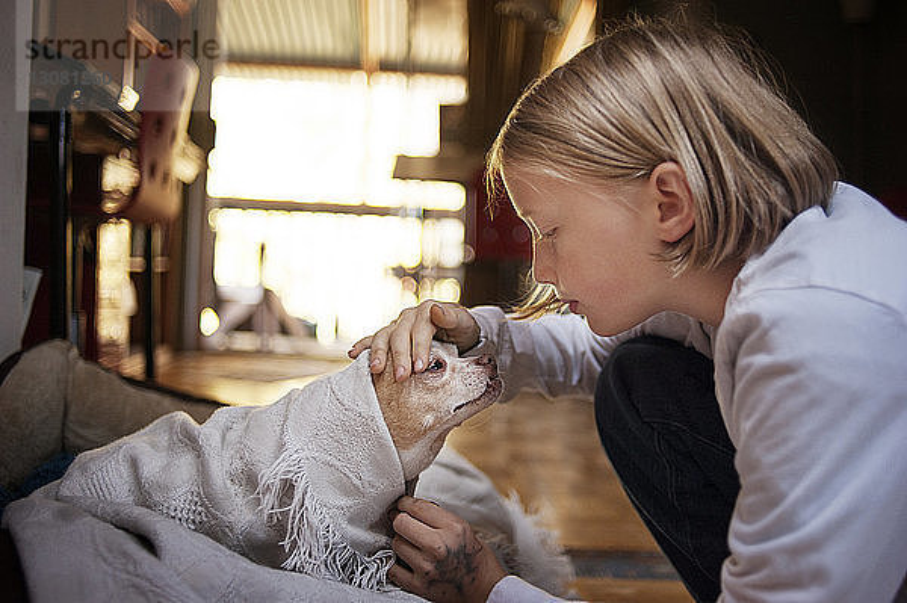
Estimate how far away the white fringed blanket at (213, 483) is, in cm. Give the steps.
Edges: (59, 482), (391, 560)
Physical span: about 30.2 cm
Span in pixels = sqrt((391 - 59)^2 + (560 - 482)^2) = 341 px
Focal length: about 800 px
Depth = focal length * physical span / span in pixels = 800 * 30.2 / 341 = 70.9 cm
